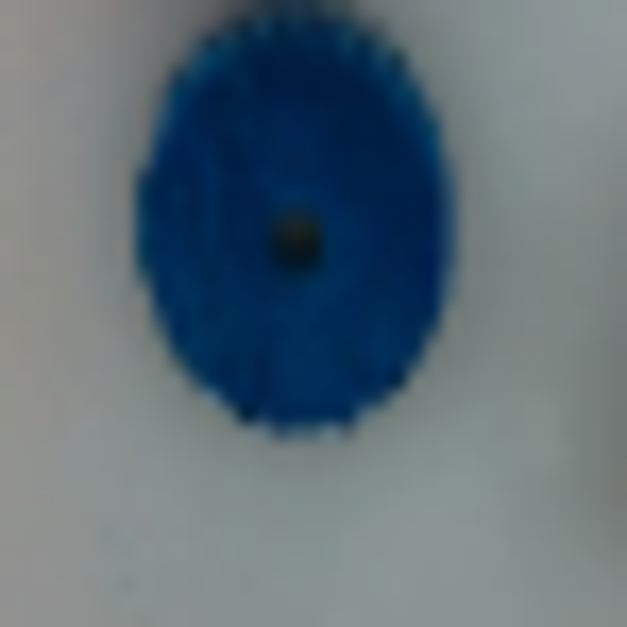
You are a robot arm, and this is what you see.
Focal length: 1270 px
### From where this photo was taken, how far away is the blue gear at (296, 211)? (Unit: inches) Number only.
11.9

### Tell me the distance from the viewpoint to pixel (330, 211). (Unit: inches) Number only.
11.8

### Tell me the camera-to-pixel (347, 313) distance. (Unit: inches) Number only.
12.1

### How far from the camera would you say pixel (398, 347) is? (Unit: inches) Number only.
12.2

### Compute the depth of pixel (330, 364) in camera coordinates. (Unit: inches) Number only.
12.3

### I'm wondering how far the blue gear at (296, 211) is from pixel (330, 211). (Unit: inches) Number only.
0.3

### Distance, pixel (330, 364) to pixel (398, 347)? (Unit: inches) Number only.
0.7

